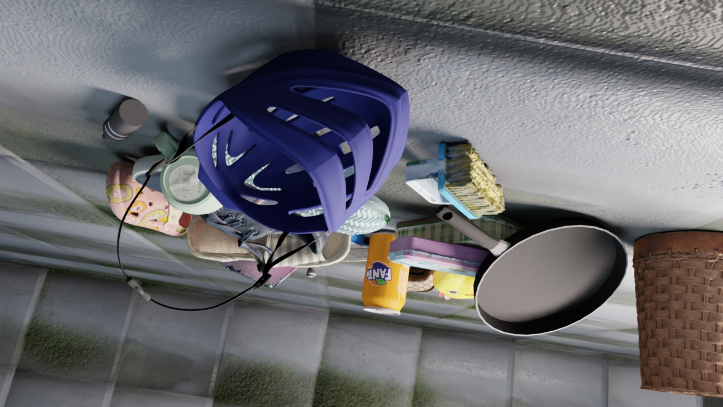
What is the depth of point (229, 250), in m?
0.81
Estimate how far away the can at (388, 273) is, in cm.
94.6
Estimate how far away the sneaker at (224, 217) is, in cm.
74.4
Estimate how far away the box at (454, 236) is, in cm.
83.1
